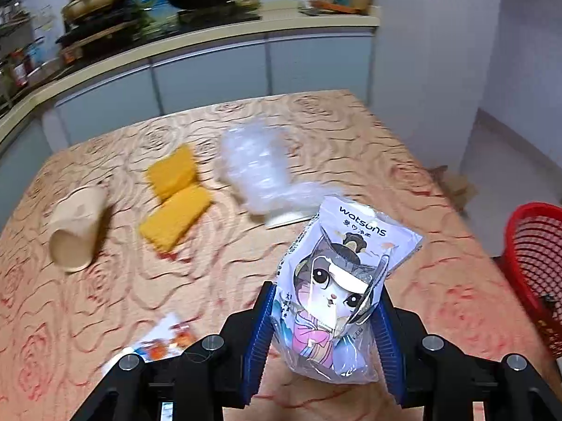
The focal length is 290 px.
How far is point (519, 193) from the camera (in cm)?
137.1
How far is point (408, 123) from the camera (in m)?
0.876
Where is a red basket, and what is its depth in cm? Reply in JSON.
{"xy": [544, 248], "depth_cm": 33.1}
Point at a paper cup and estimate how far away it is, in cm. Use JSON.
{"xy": [83, 213], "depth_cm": 22.3}
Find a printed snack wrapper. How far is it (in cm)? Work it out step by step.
Pixel: (334, 270)
Endpoints: (277, 271), (377, 303)
Size in pixels = sqrt((377 - 277)^2 + (303 - 271)^2) = 105 px
Actual size ≈ 4.2 cm
Depth = focal length * actual size / size in pixels = 290 * 4.2 / 105 = 11.6 cm
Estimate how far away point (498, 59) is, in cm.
161.2
